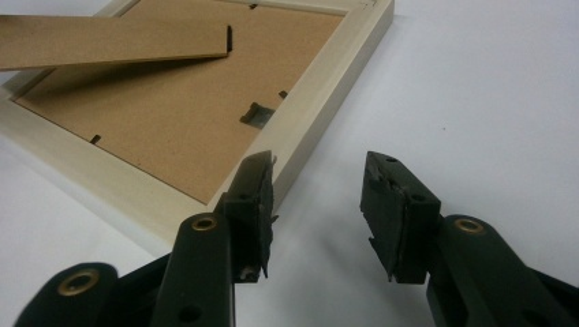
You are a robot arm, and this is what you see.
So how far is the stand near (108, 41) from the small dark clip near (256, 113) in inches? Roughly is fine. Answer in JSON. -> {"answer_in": 5}
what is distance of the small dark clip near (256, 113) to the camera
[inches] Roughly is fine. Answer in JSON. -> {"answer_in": 7}
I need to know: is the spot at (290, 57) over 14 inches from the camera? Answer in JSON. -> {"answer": false}
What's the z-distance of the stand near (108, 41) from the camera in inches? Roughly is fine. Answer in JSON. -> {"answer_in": 8}
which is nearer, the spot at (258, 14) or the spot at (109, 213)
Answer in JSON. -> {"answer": "spot at (109, 213)"}
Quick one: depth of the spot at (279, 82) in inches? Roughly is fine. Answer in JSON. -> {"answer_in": 7}
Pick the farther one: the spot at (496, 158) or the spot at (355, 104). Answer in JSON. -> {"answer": "spot at (355, 104)"}
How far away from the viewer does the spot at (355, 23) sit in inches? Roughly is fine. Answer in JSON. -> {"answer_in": 7}
